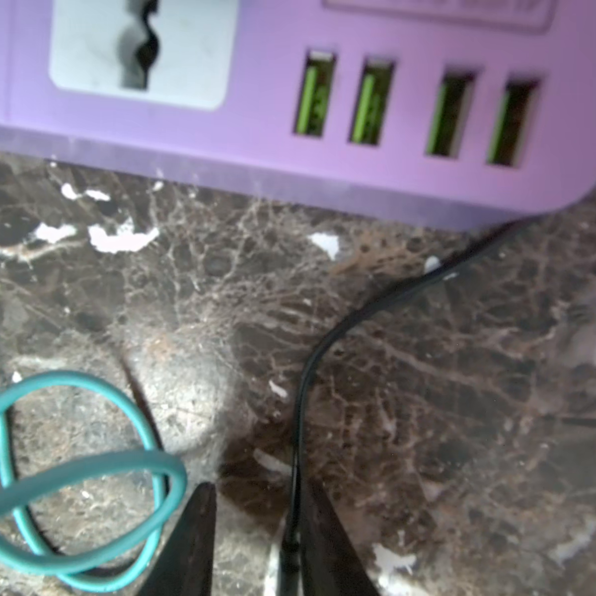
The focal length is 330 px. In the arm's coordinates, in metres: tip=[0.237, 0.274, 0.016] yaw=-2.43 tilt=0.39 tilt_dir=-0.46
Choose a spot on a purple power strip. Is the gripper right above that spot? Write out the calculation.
Purple power strip: at (571, 44)
Where the gripper would land: (259, 485)
Offset right in the picture ≈ 0.051 m
Offset up in the picture ≈ 0.092 m
Picture right, in the arm's axes = (cos(yaw), sin(yaw)) = (cos(-2.43), sin(-2.43)) = (-0.757, -0.653)
Picture up, in the arm's axes = (-sin(yaw), cos(yaw)) = (0.653, -0.757)
Move = offset right × picture right + offset up × picture up = 0.051 × (-0.757, -0.653) + 0.092 × (0.653, -0.757) = (0.021, -0.103) m
Target = tip + move = (0.237, 0.274) + (0.021, -0.103) = (0.258, 0.171) m
Length of the move = √(0.021² + (-0.103)²) = 0.105 m
Lined up (within 0.02 m)? 0.105 ≥ 0.02, so no
